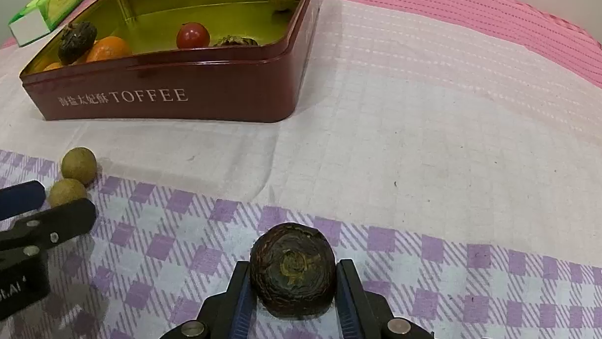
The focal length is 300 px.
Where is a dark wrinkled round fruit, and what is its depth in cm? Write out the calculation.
Location: (294, 266)
Edge pixels: (292, 223), (292, 316)
Apparent size = 316 - 223 = 93 px
True size: about 3.6 cm
Distance = focal length * true size / apparent size = 300 * 3.6 / 93 = 11.6 cm
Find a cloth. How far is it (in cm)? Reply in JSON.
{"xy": [466, 148], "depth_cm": 16.1}
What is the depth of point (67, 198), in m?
0.13
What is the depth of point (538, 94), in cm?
19.1
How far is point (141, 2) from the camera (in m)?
0.27
